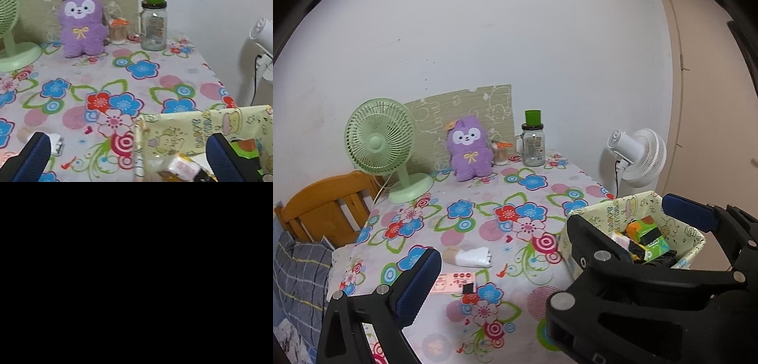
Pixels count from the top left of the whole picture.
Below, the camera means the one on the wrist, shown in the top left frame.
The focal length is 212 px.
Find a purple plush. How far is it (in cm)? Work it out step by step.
Position in the image: (82, 22)
Endpoints: (59, 22), (103, 20)
Size in pixels = √((103 - 59)² + (22 - 20)²) = 44 px
Real size ≈ 13.0 cm
Distance = focal length · real size / size in pixels = 212 · 13.0 / 44 = 62.6 cm
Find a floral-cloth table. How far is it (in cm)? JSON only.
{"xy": [95, 79], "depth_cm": 50.0}
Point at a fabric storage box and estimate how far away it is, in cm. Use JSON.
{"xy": [202, 127], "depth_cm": 25.7}
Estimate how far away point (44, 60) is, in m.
0.600
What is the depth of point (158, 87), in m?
0.462
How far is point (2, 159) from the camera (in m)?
0.301
